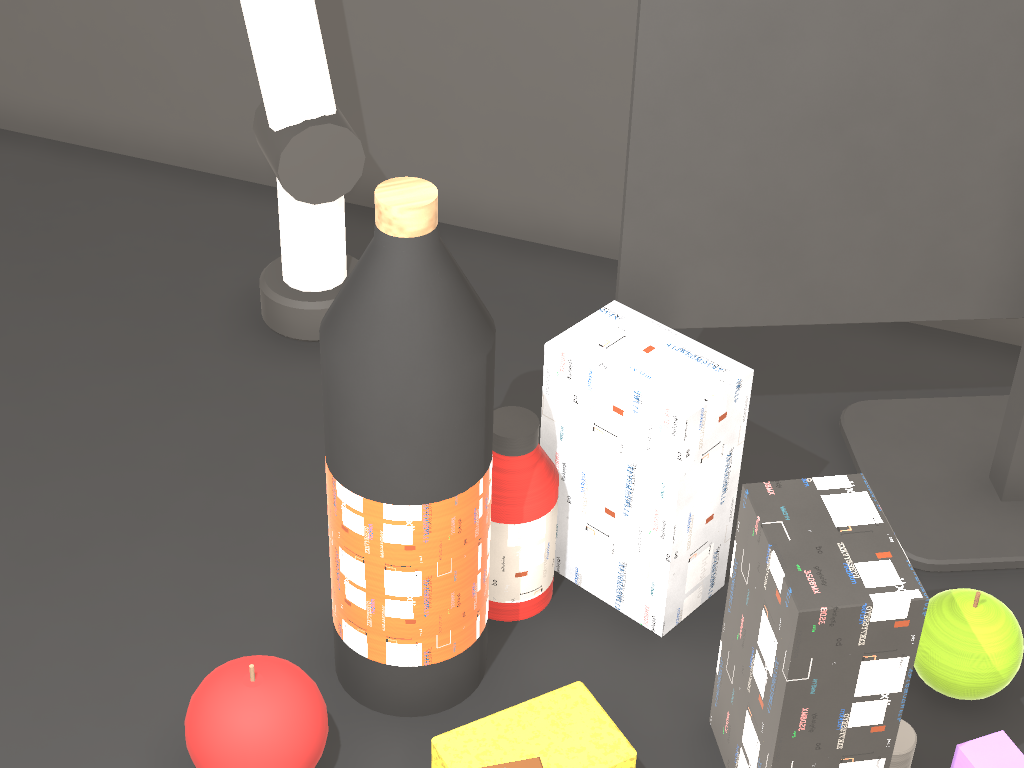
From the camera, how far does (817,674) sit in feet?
2.627

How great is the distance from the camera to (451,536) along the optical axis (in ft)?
2.870

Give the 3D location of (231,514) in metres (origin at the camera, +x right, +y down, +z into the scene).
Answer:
(-0.179, 0.083, 1.080)

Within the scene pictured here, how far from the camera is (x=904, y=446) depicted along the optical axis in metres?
1.140

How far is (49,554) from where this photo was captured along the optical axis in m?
1.045

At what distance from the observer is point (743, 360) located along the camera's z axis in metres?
1.234

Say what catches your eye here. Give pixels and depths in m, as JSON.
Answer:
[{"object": "box", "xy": [643, 462], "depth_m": 0.943}]

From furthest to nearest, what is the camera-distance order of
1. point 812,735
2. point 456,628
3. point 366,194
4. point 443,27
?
point 366,194 > point 443,27 > point 456,628 > point 812,735

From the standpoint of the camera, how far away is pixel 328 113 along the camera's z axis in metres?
1.153

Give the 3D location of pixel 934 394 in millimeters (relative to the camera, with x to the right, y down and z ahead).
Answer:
(302, 7, 1206)

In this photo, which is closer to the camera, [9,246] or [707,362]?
[707,362]

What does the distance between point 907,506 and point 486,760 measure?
36.1 cm

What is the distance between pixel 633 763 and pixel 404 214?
31.8cm

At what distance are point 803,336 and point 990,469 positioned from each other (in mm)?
194

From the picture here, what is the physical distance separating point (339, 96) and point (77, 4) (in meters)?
0.237

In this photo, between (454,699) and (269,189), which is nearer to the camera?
(454,699)

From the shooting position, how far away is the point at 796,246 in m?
0.996

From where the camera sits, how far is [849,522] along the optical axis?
2.704 ft
